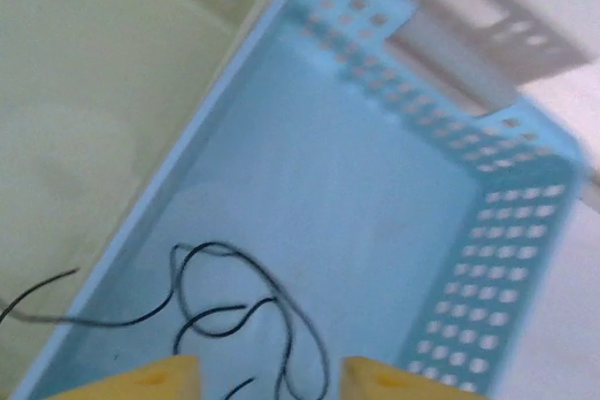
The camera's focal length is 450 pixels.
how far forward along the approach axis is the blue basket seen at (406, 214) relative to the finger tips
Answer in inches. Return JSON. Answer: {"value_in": 8.6}
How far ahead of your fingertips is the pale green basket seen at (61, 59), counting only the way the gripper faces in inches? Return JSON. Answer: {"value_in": 8.4}
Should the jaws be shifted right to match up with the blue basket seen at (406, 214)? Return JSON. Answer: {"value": true}
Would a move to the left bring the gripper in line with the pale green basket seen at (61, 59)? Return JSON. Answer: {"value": true}
